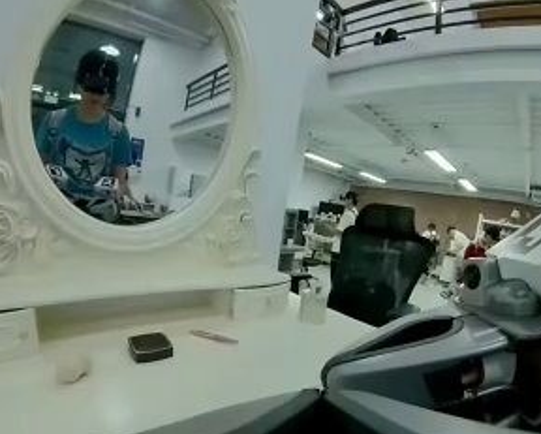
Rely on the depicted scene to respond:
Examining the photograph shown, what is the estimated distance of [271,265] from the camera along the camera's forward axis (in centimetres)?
88.4

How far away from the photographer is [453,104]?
271.9 cm

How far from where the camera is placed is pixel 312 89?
340.7 centimetres

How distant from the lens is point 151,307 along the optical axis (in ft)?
1.985

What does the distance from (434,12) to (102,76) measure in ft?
10.966

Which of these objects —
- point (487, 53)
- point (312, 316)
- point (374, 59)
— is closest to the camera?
point (312, 316)

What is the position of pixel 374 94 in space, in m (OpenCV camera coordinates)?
(1.075, -1.341, 2.835)

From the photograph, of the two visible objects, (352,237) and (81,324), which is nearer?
(81,324)

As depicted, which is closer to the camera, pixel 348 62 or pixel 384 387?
pixel 384 387

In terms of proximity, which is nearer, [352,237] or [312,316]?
[312,316]

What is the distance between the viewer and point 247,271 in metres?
0.736

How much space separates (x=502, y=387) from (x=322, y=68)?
3723mm

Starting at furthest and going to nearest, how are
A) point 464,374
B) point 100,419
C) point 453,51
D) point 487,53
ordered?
point 453,51 > point 487,53 > point 100,419 > point 464,374

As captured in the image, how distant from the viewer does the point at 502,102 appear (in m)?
2.253

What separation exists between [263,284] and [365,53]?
301.6cm

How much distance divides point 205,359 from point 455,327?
1.376 ft

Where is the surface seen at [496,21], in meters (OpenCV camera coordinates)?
(1.952, -1.893, 1.867)

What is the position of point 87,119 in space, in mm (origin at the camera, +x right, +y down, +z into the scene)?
(-376, -205, 541)

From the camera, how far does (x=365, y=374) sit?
0.124 metres

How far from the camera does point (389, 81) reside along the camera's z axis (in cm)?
257.9

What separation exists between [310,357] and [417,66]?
2.819 m

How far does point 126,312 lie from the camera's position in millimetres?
572

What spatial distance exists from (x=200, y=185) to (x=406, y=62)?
265.1 cm
